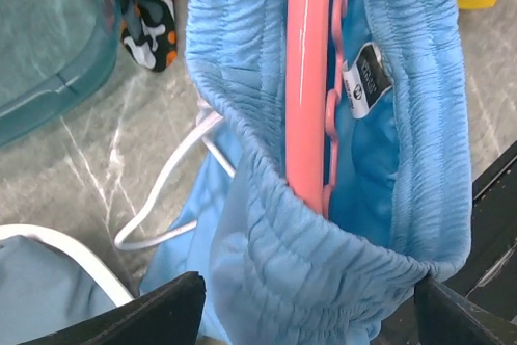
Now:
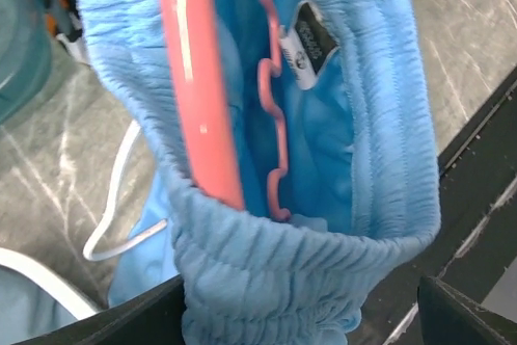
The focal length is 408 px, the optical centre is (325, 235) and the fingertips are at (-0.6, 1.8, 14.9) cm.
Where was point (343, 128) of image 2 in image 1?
[388, 157]
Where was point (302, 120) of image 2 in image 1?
[351, 144]
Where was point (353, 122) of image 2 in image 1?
[399, 152]
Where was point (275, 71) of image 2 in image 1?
[337, 99]
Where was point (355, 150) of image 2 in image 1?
[398, 177]
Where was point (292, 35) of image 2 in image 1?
[353, 70]
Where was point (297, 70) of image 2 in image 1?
[353, 100]
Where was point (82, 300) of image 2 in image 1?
[120, 287]
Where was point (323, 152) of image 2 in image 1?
[367, 176]
